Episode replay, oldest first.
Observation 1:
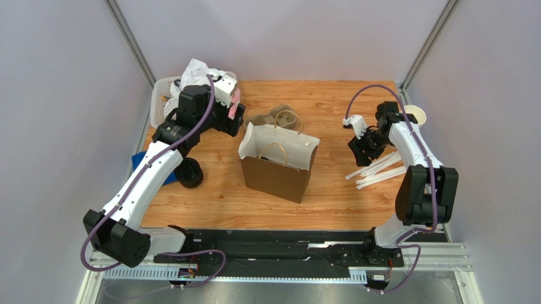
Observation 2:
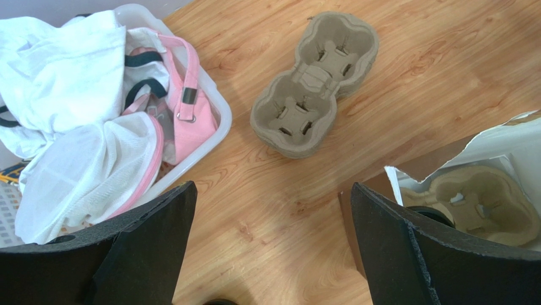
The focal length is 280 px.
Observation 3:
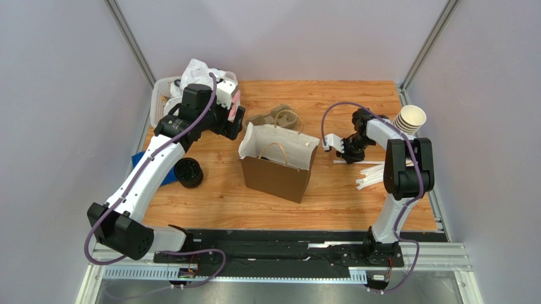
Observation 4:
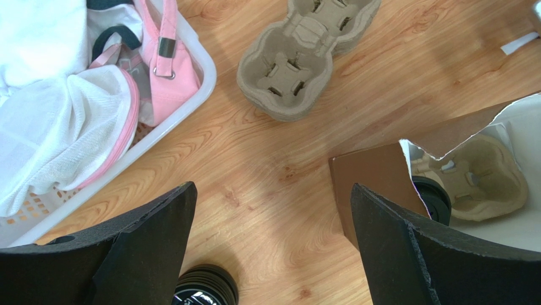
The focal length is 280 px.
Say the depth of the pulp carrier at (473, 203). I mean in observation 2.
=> 377 millimeters
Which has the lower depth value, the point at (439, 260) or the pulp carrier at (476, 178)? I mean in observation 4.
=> the point at (439, 260)
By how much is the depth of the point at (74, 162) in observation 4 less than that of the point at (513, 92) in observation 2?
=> 138 millimeters
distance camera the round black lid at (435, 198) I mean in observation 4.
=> 254 millimeters
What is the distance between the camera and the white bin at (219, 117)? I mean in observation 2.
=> 359 millimeters
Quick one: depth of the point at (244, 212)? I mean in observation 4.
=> 397 millimeters
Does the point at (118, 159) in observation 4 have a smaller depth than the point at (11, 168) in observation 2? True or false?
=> true
